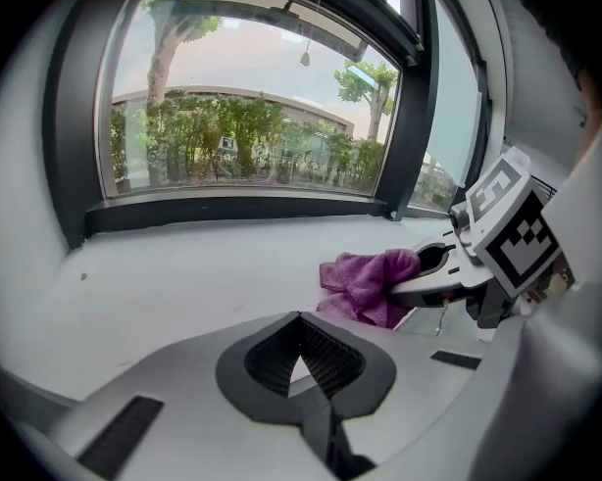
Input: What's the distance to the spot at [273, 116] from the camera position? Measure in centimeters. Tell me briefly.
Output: The depth of the spot at [273, 116] is 29.7 cm.
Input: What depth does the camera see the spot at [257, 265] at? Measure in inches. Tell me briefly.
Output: From where the picture was taken, the spot at [257, 265] is about 8.2 in away.
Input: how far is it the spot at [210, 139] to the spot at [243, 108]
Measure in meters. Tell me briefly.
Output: Going straight from the spot at [210, 139] to the spot at [243, 108] covers 0.106 m.
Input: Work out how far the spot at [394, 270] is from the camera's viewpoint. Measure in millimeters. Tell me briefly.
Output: From where the picture was taken, the spot at [394, 270] is about 153 mm away.
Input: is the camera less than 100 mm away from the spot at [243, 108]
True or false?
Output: False.
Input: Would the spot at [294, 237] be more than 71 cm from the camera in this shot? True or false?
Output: False.
